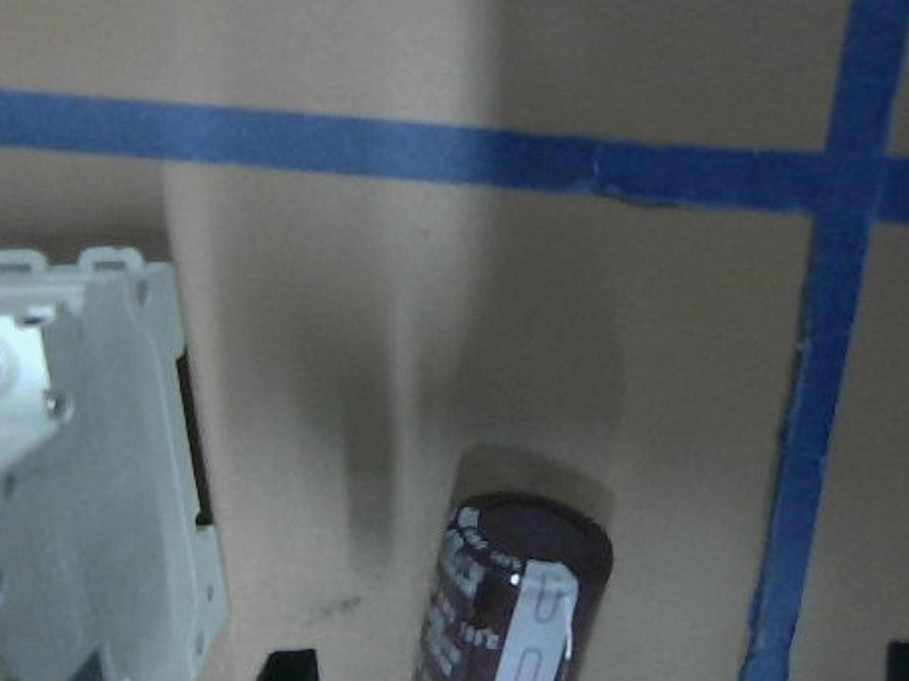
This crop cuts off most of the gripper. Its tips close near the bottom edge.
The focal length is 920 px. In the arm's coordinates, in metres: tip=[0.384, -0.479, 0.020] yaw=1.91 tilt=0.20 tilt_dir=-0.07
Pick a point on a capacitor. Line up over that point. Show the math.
Capacitor: pixel (500, 652)
Spot straight below the gripper: (594, 666)
Offset right in the picture ≈ -0.016 m
Offset up in the picture ≈ 0.007 m
Picture right, in the arm's axes = (cos(yaw), sin(yaw)) = (cos(1.91), sin(1.91)) = (-0.333, 0.943)
Picture up, in the arm's axes = (-sin(yaw), cos(yaw)) = (-0.943, -0.333)
Move = offset right · picture right + offset up · picture up = -0.016 · (-0.333, 0.943) + 0.007 · (-0.943, -0.333) = (-0.001, -0.017) m
New position = tip + move = (0.384, -0.479) + (-0.001, -0.017) = (0.383, -0.496) m
Length of the move = √((-0.001)² + (-0.017)²) = 0.017 m
Lined up before the move (within 0.02 m)? 0.017 < 0.02, so yes
